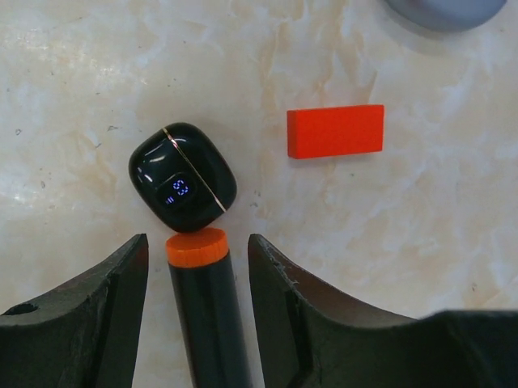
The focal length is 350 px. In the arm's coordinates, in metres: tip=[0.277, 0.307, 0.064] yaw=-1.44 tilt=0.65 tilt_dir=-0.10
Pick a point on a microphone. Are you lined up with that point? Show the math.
Microphone: at (210, 323)
Where the gripper would land if lowered vertically: (189, 223)
Error right in the picture ≈ 0.009 m
Error up in the picture ≈ -0.053 m
Picture right, in the arm's axes = (cos(yaw), sin(yaw)) = (cos(-1.44), sin(-1.44)) = (0.130, -0.991)
Picture up, in the arm's axes = (-sin(yaw), cos(yaw)) = (0.991, 0.130)
Move = error right × picture right + error up × picture up = 0.009 × (0.130, -0.991) + (-0.053) × (0.991, 0.130) = (-0.051, -0.016) m
New position = tip + move = (0.277, 0.307) + (-0.051, -0.016) = (0.226, 0.291) m
Distance to move = √((-0.051)² + (-0.016)²) = 0.053 m
Lined up (within 0.02 m)? 0.053 ≥ 0.02, so no
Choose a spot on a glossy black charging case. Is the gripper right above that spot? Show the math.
Glossy black charging case: at (181, 188)
Where the gripper would land if lowered vertically: (189, 223)
Error right in the picture ≈ -0.004 m
Error up in the picture ≈ 0.019 m
Picture right, in the arm's axes = (cos(yaw), sin(yaw)) = (cos(-1.44), sin(-1.44)) = (0.130, -0.991)
Picture up, in the arm's axes = (-sin(yaw), cos(yaw)) = (0.991, 0.130)
Move = error right × picture right + error up × picture up = -0.004 × (0.130, -0.991) + 0.019 × (0.991, 0.130) = (0.018, 0.006) m
New position = tip + move = (0.277, 0.307) + (0.018, 0.006) = (0.295, 0.313) m
Distance to move = √(0.018² + 0.006²) = 0.019 m
Lined up (within 0.02 m)? 0.019 < 0.02, so yes
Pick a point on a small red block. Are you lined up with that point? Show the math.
Small red block: at (334, 131)
Where the gripper would land if lowered vertically: (189, 223)
Error right in the picture ≈ 0.079 m
Error up in the picture ≈ 0.045 m
Picture right, in the arm's axes = (cos(yaw), sin(yaw)) = (cos(-1.44), sin(-1.44)) = (0.130, -0.991)
Picture up, in the arm's axes = (-sin(yaw), cos(yaw)) = (0.991, 0.130)
Move = error right × picture right + error up × picture up = 0.079 × (0.130, -0.991) + 0.045 × (0.991, 0.130) = (0.055, -0.072) m
New position = tip + move = (0.277, 0.307) + (0.055, -0.072) = (0.332, 0.235) m
Distance to move = √(0.055² + (-0.072)²) = 0.091 m
Lined up (within 0.02 m)? 0.091 ≥ 0.02, so no
